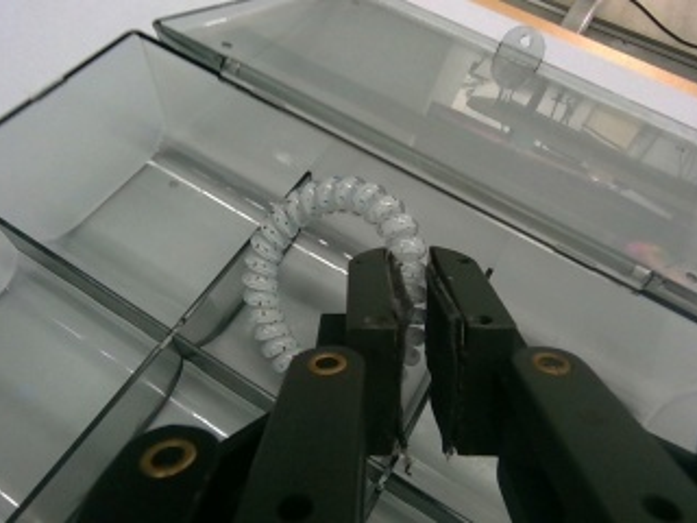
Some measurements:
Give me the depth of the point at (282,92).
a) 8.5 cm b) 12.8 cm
b) 12.8 cm
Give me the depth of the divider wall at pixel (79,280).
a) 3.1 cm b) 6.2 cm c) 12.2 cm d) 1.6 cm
c) 12.2 cm
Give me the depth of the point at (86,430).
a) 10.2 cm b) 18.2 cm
a) 10.2 cm
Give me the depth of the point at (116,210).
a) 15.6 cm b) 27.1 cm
a) 15.6 cm
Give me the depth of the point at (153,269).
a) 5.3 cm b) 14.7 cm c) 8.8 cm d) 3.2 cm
b) 14.7 cm
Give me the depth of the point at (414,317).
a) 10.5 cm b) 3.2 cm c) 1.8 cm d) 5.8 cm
a) 10.5 cm
